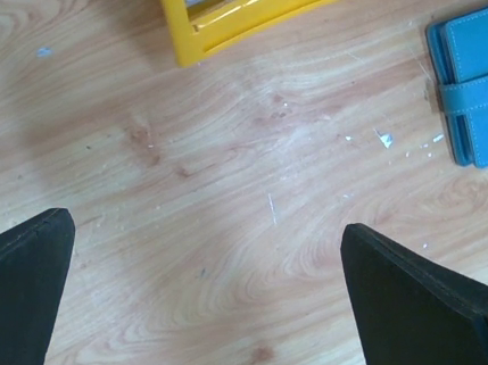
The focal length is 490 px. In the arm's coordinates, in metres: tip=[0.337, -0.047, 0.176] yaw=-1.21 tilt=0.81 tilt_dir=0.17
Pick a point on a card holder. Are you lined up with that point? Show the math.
Card holder: pixel (484, 44)
Where the gripper would land if it went straight down: (150, 173)
Gap right in the image: about 0.220 m
Gap up in the image: about 0.088 m
Image right, in the arm's axes = (cos(yaw), sin(yaw)) = (cos(-1.21), sin(-1.21)) = (0.353, -0.936)
Image up, in the arm's axes = (-sin(yaw), cos(yaw)) = (0.936, 0.353)
Move = gap right * image right + gap up * image up = 0.220 * (0.353, -0.936) + 0.088 * (0.936, 0.353) = (0.160, -0.175) m
New position = tip + move = (0.337, -0.047) + (0.160, -0.175) = (0.497, -0.222) m
Length of the move = sqrt(0.160^2 + (-0.175)^2) = 0.237 m
Lined up (within 0.02 m)? 0.237 >= 0.02, so no
